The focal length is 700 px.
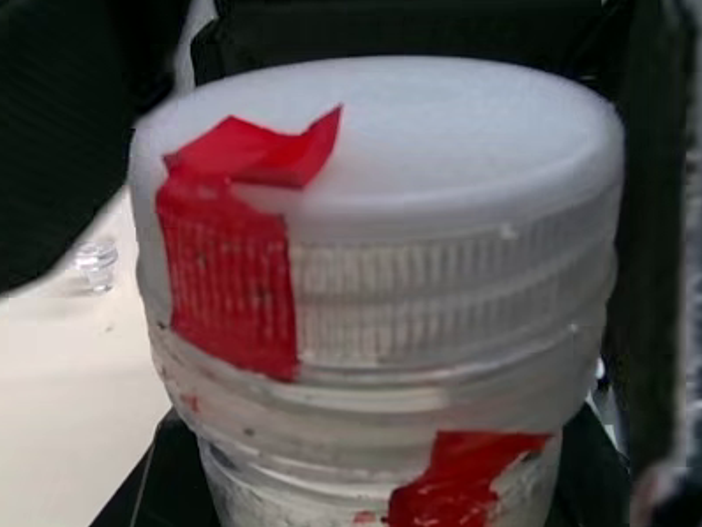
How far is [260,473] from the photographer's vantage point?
2.18 inches

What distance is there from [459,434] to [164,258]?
2.7 cm

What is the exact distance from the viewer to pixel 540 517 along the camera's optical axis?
59mm

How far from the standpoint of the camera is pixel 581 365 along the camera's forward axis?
57mm

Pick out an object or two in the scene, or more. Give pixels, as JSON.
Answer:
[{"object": "cap", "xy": [397, 238]}]

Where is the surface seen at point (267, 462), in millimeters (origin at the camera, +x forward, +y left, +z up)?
(54, 7, -16)

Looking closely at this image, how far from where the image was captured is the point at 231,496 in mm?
58

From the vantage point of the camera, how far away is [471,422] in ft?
0.17

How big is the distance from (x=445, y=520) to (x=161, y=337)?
2.8cm

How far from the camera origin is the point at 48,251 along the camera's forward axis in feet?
0.23

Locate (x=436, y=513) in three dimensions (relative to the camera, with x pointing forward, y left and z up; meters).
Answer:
(0.054, -0.007, -0.020)

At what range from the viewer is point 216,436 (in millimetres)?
56

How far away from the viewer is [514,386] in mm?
53
